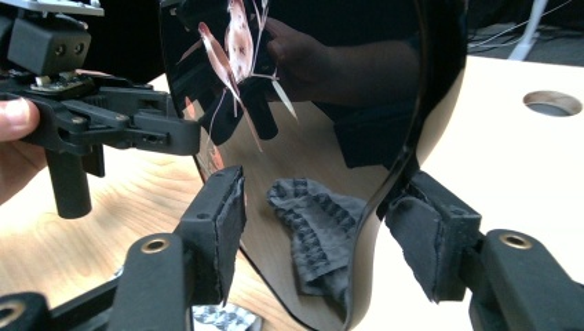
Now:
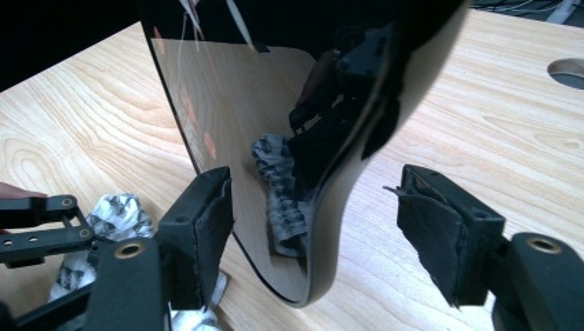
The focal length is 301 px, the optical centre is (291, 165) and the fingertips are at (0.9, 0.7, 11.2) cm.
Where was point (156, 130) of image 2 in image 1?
[174, 183]
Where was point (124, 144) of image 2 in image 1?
[144, 199]
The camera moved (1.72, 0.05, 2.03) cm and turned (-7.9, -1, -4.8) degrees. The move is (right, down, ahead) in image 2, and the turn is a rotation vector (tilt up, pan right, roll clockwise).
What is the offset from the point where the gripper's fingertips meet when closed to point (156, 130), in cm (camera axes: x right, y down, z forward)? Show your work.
Same point in image 1: (174, 183)
Lens distortion: small
Without the rotation = (174, 183) rotated by (7.9, 1, 4.8) degrees = (180, 132)
Disparity in x = 180 − 156 = 24 px
Pixels from centre = 180 − 291 = -111 px
Depth = (focal length × move right − pixels from centre × move ahead) ÷ disparity = (301 × 1.72 − (-111) × 2.03) ÷ 24 = (517.72 − (-225.33)) ÷ 24 = 743.05 ÷ 24 = 31.0 cm
Right of the camera = (x − centre x) × depth ÷ focal length = (156 − 291) × 31.0 ÷ 301 = -13.9 cm
Down from the camera = (y − centre y) × depth ÷ focal length = (130 − 165) × 31.0 ÷ 301 = -3.6 cm
Offset = (right, down, depth) − fingertips = (-13.9, -3.6, 31.0) − (0.9, 0.7, 11.2) = (-14.8, -4.3, 19.8) cm
Is that point where the fingertips would close? no
